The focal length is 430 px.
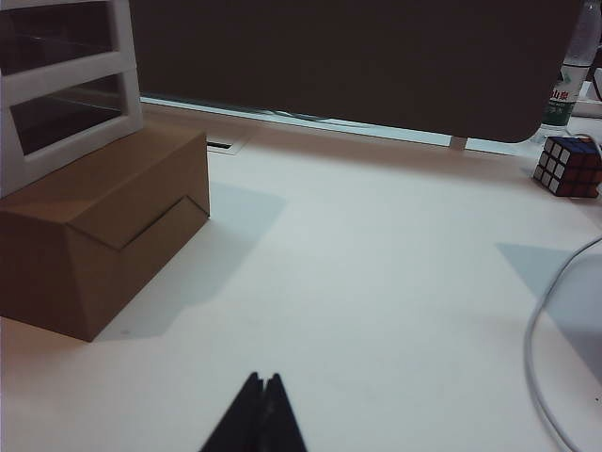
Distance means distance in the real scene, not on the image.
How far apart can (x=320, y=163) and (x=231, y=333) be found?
320 millimetres

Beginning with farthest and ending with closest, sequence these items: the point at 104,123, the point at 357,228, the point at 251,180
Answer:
the point at 251,180, the point at 357,228, the point at 104,123

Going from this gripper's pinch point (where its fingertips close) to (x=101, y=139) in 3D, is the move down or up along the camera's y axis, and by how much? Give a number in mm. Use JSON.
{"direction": "up", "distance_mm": 101}

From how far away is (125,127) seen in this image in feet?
1.140

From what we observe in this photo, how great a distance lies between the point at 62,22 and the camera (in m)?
0.283

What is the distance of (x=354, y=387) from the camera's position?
0.272m

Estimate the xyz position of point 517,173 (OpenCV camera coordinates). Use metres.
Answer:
(0.293, -0.071, 0.596)

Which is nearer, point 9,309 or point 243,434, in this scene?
point 243,434

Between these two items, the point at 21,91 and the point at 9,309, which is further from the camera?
the point at 9,309

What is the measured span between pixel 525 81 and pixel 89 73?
519 mm

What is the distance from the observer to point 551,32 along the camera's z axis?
52.8cm

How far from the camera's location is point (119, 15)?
317 mm

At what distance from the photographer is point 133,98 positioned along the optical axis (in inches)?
13.74

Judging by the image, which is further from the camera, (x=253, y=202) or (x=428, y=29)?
(x=428, y=29)

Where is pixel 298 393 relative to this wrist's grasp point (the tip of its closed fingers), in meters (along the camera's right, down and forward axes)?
(0.004, 0.066, 0.168)

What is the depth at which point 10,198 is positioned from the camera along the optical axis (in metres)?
0.257

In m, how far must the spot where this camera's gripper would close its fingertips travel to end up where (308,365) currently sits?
0.195

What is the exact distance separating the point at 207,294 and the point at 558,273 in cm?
31.6

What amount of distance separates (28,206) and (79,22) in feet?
0.450

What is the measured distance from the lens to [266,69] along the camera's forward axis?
2.094 feet

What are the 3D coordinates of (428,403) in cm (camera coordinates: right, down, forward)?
(7.6, 11.1, 26.6)

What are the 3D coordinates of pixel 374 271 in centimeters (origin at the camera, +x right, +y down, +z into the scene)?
(6.0, 4.1, 37.6)

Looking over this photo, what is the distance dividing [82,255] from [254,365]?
0.126 meters

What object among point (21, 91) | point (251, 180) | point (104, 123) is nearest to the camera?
point (21, 91)

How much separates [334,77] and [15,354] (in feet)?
1.672

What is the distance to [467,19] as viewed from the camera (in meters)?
0.541

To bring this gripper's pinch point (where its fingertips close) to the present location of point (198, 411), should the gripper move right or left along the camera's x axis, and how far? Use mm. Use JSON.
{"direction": "left", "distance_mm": 53}
